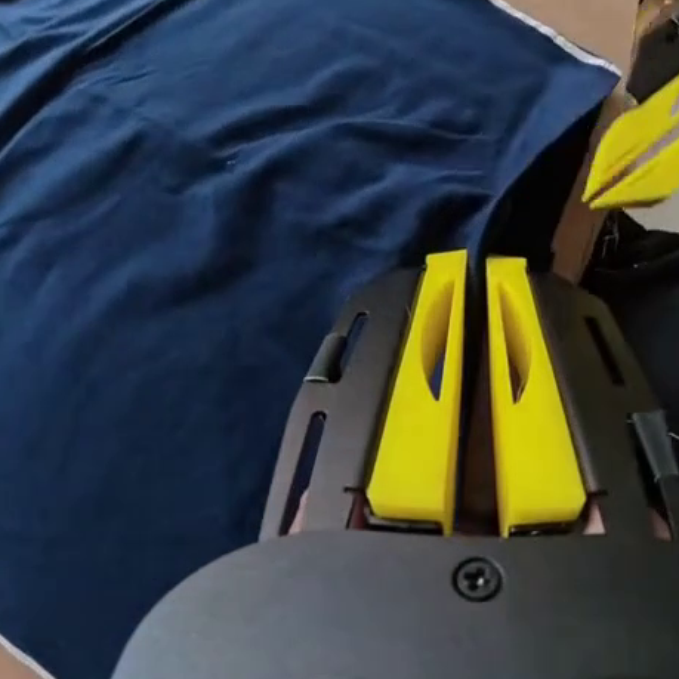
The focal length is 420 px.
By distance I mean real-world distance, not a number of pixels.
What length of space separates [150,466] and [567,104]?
0.360 metres

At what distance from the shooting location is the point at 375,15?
10.64 inches

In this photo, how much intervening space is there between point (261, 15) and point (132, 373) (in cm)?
27.1

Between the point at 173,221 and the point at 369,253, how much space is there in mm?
110

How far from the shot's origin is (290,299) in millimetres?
216

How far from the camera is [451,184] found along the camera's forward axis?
23.3 centimetres

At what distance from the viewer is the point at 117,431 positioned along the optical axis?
0.197m

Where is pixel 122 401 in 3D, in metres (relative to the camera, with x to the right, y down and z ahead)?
(-0.109, 0.033, 0.200)

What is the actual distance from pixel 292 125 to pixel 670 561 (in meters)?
0.268

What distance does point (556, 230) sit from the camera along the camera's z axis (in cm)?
23.4

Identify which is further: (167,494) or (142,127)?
(142,127)

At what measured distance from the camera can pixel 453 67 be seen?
25.9 cm

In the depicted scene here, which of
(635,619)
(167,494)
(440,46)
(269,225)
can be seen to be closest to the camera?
(635,619)

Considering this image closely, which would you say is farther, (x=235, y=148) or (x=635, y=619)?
(x=235, y=148)

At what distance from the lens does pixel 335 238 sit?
223mm

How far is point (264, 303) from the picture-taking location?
0.214 meters

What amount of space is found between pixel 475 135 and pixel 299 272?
0.151m

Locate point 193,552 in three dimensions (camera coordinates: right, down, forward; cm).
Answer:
(-7.3, 10.0, 18.6)

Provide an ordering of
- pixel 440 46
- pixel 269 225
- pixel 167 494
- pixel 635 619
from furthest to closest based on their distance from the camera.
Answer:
1. pixel 440 46
2. pixel 269 225
3. pixel 167 494
4. pixel 635 619

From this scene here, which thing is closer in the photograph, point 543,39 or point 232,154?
point 232,154

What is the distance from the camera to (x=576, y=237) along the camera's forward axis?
237 millimetres

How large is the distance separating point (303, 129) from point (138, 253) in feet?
0.399

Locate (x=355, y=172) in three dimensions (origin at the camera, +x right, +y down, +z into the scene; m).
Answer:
(0.007, -0.096, 0.232)
